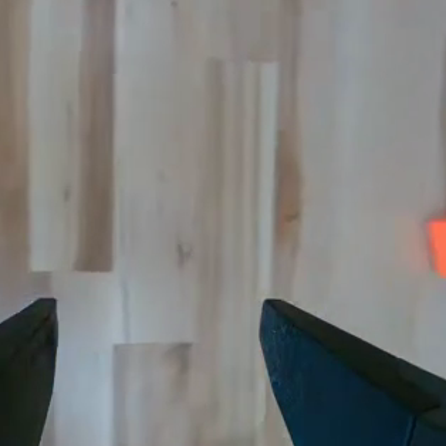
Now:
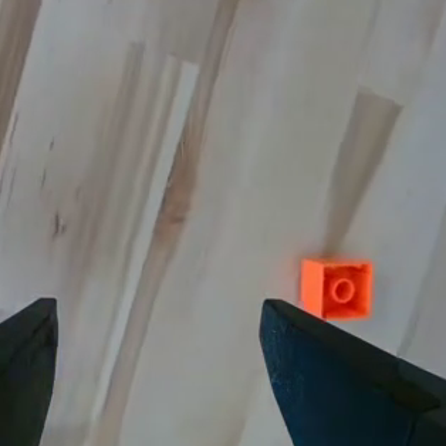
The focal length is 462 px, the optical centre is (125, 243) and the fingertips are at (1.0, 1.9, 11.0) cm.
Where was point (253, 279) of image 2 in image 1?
[382, 256]
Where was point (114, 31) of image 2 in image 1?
[189, 53]
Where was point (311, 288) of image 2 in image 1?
out of view
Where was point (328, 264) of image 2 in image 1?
out of view
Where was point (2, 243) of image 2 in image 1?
[135, 282]
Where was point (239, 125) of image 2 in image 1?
[331, 110]
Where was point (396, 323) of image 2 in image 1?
out of view
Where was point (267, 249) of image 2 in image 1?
[389, 222]
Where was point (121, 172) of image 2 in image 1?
[228, 187]
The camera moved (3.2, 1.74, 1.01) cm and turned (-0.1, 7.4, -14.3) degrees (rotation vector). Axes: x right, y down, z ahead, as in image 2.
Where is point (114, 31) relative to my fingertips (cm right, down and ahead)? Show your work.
Same point in image 1: (189, 53)
Lens distortion: small
With the camera's turn undone = (189, 53) rotated by (0.1, -7.4, 14.3) degrees = (174, 69)
Shift in x = 174 - 114 = 60 px
Pixels from centre = 174 - 125 = 49 px
Depth = (focal length * move right - pixels from centre * move ahead) / shift = (462 * 3.2 - 49 * 1.01) / 60 = (1478.4 - 49.49) / 60 = 1428.91 / 60 = 23.8 cm
Right of the camera = (x - centre x) * depth / focal length = (114 - 125) * 23.8 / 462 = -0.6 cm
Down from the camera = (y - centre y) * depth / focal length = (31 - 243) * 23.8 / 462 = -10.9 cm
Offset = (right, down, depth) - fingertips = (-0.6, -10.9, 23.8) - (1.0, 1.9, 11.0) = (-1.6, -12.8, 12.8) cm
If I closed now, would that point be between the fingertips? no
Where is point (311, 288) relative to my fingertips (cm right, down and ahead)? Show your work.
Same point in image 1: out of view, so can't triangulate
Estimated depth: about 25.8 cm
Right of the camera = (x - centre x) * depth / focal length = (311 - 125) * 25.8 / 462 = 10.4 cm
Down from the camera = (y - centre y) * depth / focal length = (288 - 243) * 25.8 / 462 = 2.5 cm
Offset = (right, down, depth) - fingertips = (10.4, 2.5, 25.8) - (1.0, 1.9, 11.0) = (9.4, 0.6, 14.8) cm
If I closed now, would that point be between the fingertips? no
